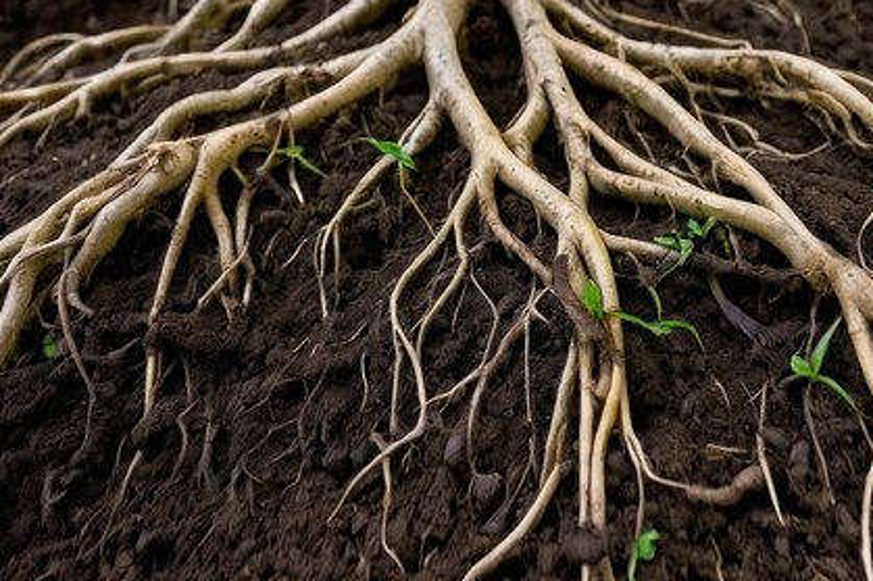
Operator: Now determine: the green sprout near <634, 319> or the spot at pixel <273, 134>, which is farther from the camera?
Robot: the spot at pixel <273, 134>
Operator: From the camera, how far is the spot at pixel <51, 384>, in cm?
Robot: 72.0 cm
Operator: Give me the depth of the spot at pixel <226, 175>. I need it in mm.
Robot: 833 mm
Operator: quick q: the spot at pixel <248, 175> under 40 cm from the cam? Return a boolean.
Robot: false
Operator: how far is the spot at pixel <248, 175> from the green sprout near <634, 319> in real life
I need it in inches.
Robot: 15.9 in
